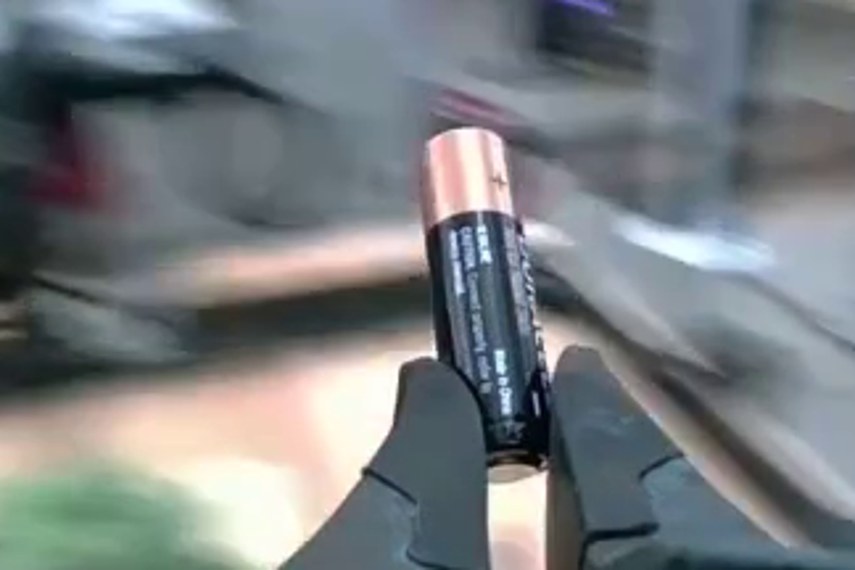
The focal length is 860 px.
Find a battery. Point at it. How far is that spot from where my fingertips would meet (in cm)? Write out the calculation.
Where the fingertips would meet: pixel (460, 407), depth ≈ 10.9 cm
Battery: pixel (486, 325), depth ≈ 10.5 cm
Ahead = object depth − fingertip depth = 10.5 − 10.9 = -0.4 cm
Right of the fingertips ≈ 0.3 cm
Down from the fingertips ≈ -1.1 cm
Distance = √(ahead² + right² + down²) = √((-0.4)² + 0.3² + (-1.1)²) = 1.2 cm
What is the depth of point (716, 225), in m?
2.561
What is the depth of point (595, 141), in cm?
368.7
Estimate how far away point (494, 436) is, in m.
0.086
